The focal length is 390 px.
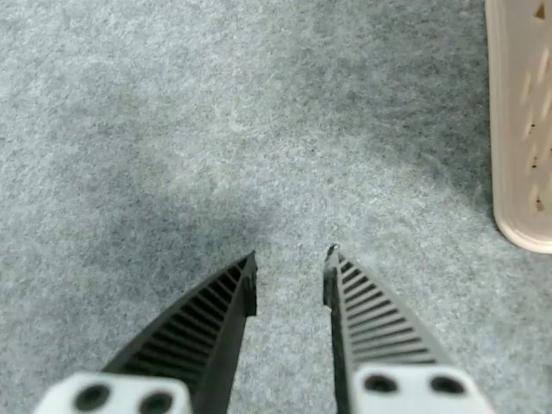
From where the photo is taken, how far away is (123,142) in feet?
0.733

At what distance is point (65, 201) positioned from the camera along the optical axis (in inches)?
8.74

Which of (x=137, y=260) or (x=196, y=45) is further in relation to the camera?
(x=196, y=45)

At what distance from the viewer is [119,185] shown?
0.713 ft

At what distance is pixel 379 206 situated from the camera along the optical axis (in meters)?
0.186

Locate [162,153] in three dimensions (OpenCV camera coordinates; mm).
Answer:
(-63, -30, 216)

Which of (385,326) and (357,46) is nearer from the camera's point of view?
(385,326)

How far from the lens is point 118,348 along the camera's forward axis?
7.73 inches

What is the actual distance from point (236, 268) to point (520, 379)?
0.127m

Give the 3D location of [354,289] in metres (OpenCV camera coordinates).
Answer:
(0.022, 0.023, 0.107)

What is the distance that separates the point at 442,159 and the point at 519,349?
0.288 feet

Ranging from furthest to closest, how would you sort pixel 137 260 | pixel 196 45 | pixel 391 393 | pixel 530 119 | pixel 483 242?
1. pixel 196 45
2. pixel 137 260
3. pixel 483 242
4. pixel 530 119
5. pixel 391 393

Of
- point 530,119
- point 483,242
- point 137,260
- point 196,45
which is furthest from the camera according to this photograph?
point 196,45

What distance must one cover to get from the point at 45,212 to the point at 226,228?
4.30 inches

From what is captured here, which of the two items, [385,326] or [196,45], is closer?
[385,326]

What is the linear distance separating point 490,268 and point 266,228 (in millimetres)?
102

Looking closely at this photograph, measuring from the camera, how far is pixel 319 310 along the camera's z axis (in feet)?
0.591

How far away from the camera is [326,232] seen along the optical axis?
188mm

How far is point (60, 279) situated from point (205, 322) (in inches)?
5.79

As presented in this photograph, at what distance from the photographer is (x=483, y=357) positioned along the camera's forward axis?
0.533 ft

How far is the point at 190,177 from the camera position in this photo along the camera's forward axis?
0.210 metres

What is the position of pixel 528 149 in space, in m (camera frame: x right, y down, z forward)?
(0.096, -0.022, 0.149)

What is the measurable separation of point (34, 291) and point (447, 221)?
0.216m
